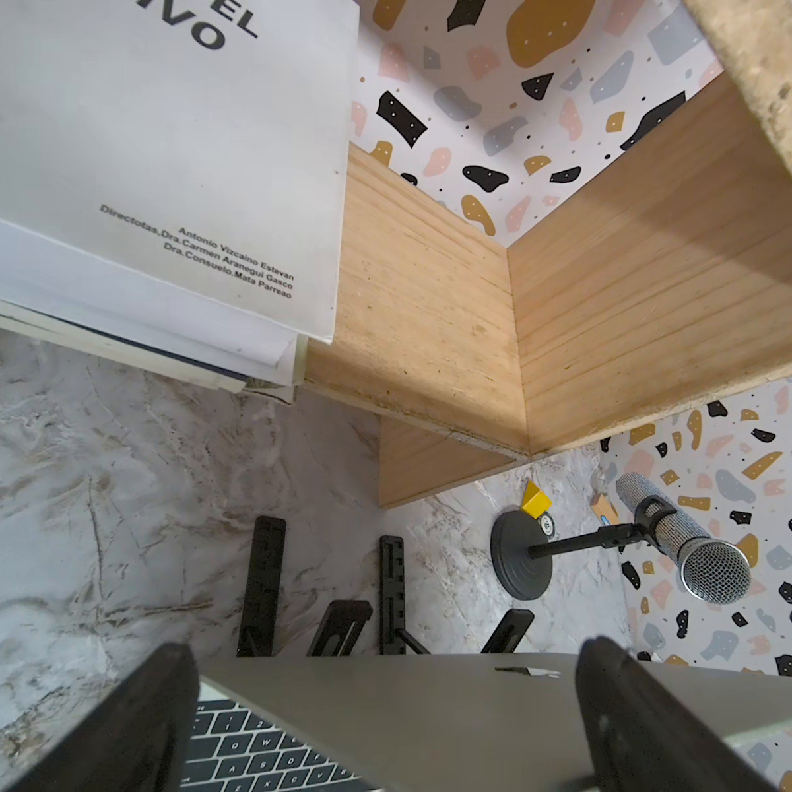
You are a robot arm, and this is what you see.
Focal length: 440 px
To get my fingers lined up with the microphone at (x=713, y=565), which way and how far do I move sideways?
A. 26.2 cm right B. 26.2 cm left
A
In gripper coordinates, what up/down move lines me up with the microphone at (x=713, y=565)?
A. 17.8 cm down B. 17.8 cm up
A
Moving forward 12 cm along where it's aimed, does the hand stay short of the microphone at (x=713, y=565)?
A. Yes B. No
A
